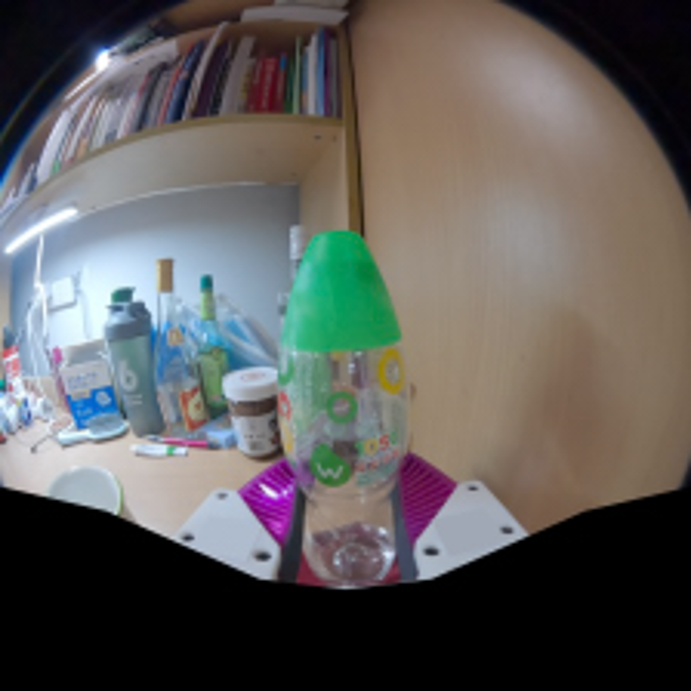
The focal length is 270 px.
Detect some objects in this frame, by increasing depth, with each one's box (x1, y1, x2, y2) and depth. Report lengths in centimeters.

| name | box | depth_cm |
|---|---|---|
| gray shaker bottle | [105, 287, 163, 438] | 29.8 |
| chocolate spread jar | [222, 367, 281, 457] | 29.9 |
| clear glass bottle | [154, 259, 207, 435] | 34.4 |
| clear glass bottle | [197, 275, 231, 420] | 40.8 |

